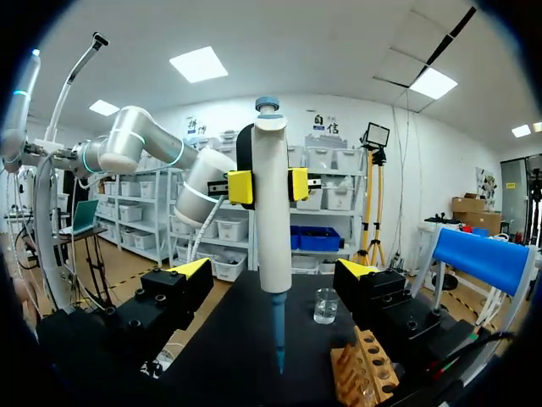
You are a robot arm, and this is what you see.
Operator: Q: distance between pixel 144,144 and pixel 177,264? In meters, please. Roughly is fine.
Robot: 2.17 m
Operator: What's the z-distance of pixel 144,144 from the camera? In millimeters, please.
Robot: 409 mm
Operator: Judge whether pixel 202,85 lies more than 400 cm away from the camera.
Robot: no
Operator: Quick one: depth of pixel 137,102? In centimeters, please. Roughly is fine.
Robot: 212 cm
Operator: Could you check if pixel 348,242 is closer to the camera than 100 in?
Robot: yes
